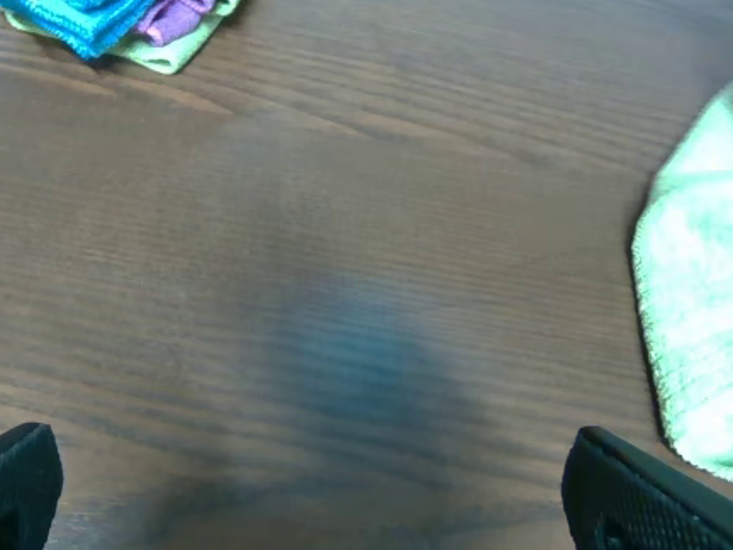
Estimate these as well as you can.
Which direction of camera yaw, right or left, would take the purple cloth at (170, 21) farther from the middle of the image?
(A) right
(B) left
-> A
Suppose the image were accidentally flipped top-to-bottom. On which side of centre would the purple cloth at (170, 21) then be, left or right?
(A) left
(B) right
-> A
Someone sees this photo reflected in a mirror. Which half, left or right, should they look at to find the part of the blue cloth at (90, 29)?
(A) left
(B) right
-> B
